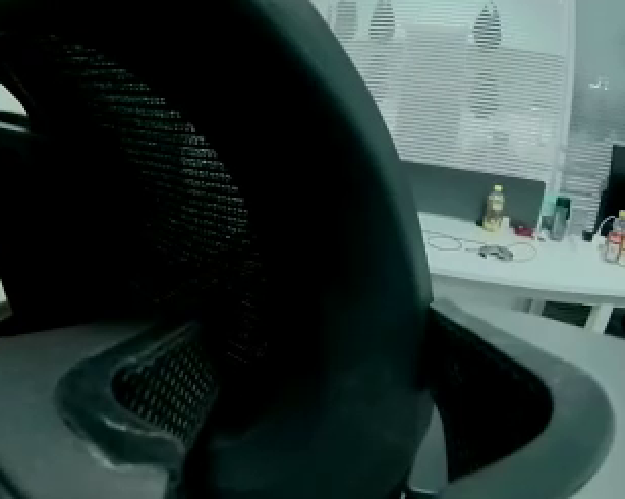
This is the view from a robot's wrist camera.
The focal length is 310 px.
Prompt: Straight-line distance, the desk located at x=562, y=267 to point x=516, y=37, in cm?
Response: ~104.7 cm

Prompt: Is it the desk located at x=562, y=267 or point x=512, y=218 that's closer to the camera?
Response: Going with the desk located at x=562, y=267.

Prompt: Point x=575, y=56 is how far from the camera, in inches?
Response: Its depth is about 37.9 in.

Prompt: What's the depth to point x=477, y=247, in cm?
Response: 111.6 cm or so.

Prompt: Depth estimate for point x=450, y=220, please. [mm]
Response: About 1373 mm from the camera.

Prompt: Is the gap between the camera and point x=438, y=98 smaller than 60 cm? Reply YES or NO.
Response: NO.

